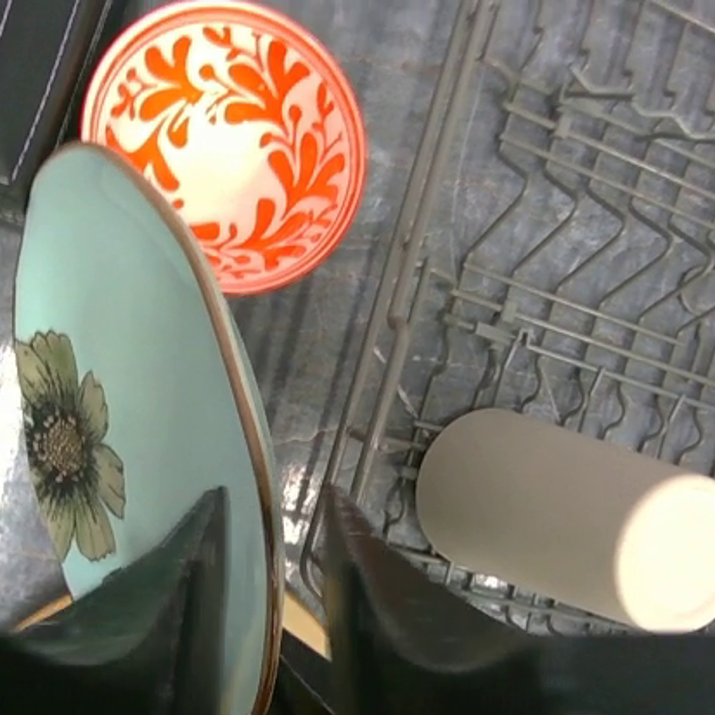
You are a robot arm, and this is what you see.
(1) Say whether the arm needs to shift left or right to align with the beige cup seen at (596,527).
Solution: right
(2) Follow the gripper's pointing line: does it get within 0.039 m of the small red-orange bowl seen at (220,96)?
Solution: yes
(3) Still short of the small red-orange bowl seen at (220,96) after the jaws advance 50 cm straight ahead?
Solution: no
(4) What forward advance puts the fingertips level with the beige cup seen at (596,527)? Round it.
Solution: 4 cm forward.
